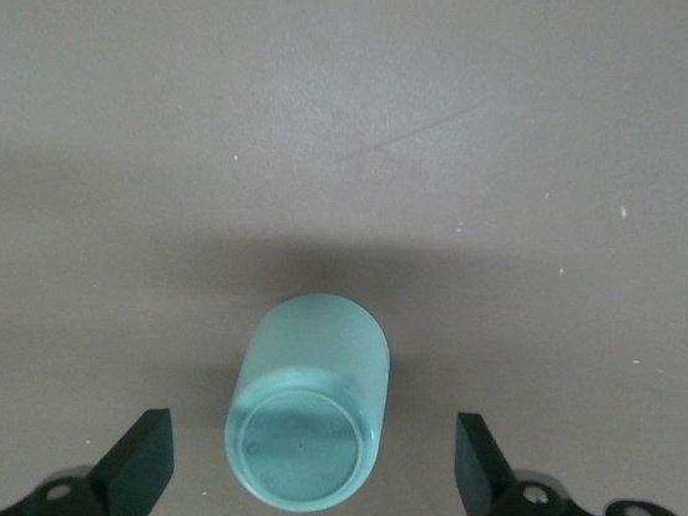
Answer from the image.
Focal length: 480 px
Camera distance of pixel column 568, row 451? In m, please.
0.259 m.
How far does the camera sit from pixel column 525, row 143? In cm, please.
23.7 cm.
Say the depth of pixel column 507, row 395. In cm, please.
25.5 cm.
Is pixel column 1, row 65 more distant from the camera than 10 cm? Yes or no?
Yes.
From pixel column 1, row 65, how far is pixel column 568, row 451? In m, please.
0.354 m.
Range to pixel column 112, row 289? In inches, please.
9.9 in.
